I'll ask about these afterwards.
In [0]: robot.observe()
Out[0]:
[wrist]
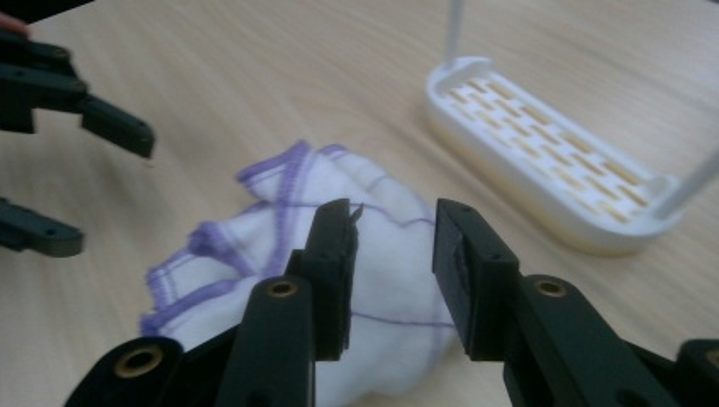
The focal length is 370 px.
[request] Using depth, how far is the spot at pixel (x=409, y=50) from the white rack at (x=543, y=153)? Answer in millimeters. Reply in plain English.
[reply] The actual distance between the spot at pixel (x=409, y=50) and the white rack at (x=543, y=153) is close to 151 mm.
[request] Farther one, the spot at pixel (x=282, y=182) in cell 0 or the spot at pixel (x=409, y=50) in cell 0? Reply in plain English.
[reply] Of the spot at pixel (x=282, y=182) in cell 0 and the spot at pixel (x=409, y=50) in cell 0, the more distant from the viewpoint is the spot at pixel (x=409, y=50) in cell 0.
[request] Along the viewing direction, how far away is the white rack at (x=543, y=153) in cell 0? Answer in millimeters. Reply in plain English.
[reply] The depth of the white rack at (x=543, y=153) in cell 0 is 228 mm.
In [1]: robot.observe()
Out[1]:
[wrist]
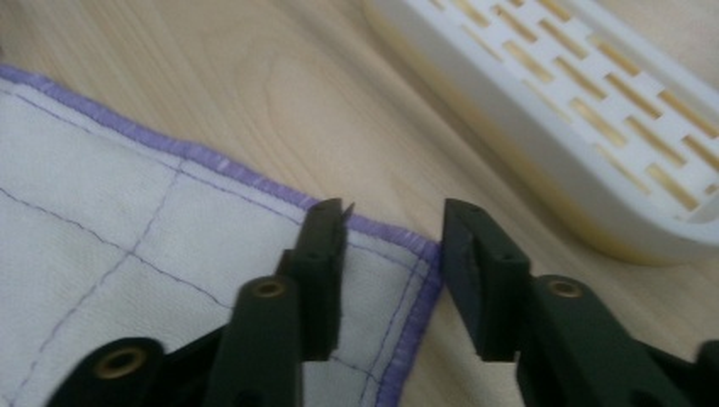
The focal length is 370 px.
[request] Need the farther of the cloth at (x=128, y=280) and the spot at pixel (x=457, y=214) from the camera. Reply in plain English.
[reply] Comparing the cloth at (x=128, y=280) with the spot at pixel (x=457, y=214), the object at greater depth is the cloth at (x=128, y=280).
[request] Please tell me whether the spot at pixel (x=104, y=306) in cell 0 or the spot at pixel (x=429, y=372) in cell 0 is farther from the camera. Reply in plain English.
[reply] Between the spot at pixel (x=104, y=306) in cell 0 and the spot at pixel (x=429, y=372) in cell 0, the more distant from the lens is the spot at pixel (x=104, y=306) in cell 0.
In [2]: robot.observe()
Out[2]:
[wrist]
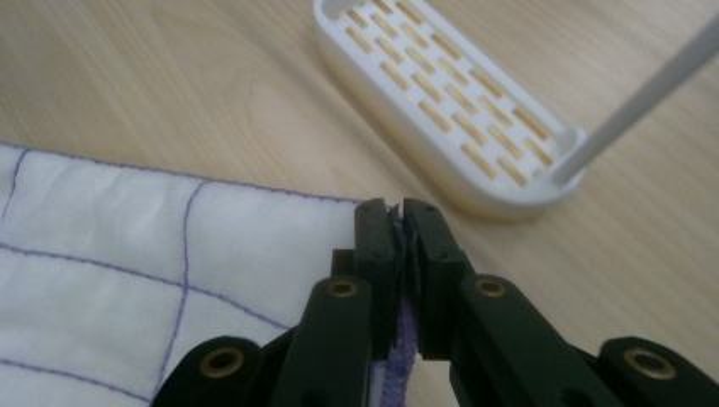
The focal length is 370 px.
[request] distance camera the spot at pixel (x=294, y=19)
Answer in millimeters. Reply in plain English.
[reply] The range from the camera to the spot at pixel (x=294, y=19) is 224 mm.
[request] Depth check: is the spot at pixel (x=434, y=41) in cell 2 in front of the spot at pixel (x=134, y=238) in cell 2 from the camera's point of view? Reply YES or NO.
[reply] NO
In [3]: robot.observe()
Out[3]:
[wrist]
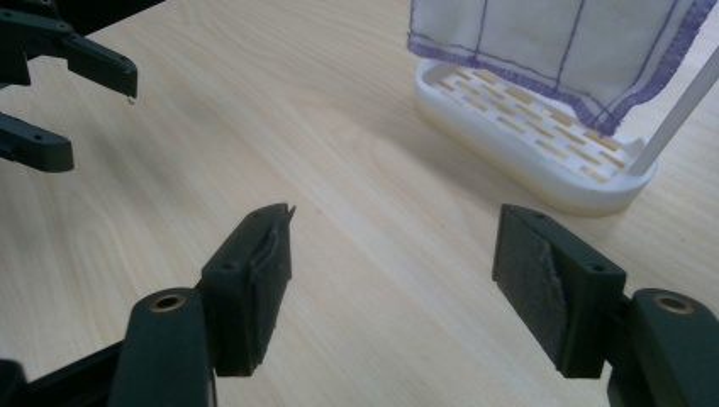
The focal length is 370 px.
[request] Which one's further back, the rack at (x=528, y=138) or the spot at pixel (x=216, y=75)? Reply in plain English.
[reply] Out of the rack at (x=528, y=138) and the spot at pixel (x=216, y=75), the one further from the camera is the spot at pixel (x=216, y=75).
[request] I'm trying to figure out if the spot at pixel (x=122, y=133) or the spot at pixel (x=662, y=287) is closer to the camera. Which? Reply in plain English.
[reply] From the camera's viewpoint, the closer of the spot at pixel (x=122, y=133) and the spot at pixel (x=662, y=287) is the spot at pixel (x=662, y=287).
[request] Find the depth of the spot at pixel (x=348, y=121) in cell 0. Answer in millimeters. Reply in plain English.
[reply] From the lens, the spot at pixel (x=348, y=121) in cell 0 is about 272 mm away.
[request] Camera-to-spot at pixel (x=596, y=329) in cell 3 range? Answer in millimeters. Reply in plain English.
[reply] The z-distance from the camera to the spot at pixel (x=596, y=329) in cell 3 is 69 mm.
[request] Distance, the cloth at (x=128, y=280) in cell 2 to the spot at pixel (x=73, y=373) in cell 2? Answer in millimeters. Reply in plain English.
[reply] The cloth at (x=128, y=280) in cell 2 and the spot at pixel (x=73, y=373) in cell 2 are 40 mm apart.
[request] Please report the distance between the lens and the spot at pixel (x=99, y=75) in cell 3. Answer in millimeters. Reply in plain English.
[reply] The camera sees the spot at pixel (x=99, y=75) in cell 3 at a depth of 231 mm.
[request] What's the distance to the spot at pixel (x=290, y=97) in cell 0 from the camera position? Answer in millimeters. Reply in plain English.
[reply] Seen from the camera, the spot at pixel (x=290, y=97) in cell 0 lies at a depth of 290 mm.
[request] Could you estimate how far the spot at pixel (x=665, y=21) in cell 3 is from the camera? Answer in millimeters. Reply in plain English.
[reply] Measured from the camera, the spot at pixel (x=665, y=21) in cell 3 is 139 mm away.
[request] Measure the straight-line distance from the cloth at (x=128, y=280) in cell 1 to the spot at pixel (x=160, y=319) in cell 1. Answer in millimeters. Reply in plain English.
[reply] In the real scene, the cloth at (x=128, y=280) in cell 1 and the spot at pixel (x=160, y=319) in cell 1 are separated by 17 mm, point to point.
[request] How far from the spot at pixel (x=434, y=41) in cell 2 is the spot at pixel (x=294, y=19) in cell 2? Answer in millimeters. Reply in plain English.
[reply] The actual distance between the spot at pixel (x=294, y=19) in cell 2 and the spot at pixel (x=434, y=41) in cell 2 is close to 87 mm.
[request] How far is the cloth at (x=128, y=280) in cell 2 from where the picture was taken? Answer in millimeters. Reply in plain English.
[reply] The cloth at (x=128, y=280) in cell 2 lies at roughly 160 mm from the camera.
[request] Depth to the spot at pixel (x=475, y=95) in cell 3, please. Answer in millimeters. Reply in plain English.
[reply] Relative to the camera, the spot at pixel (x=475, y=95) in cell 3 sits at a depth of 270 mm.
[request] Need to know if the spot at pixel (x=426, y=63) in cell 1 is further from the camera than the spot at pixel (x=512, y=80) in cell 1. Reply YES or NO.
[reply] YES
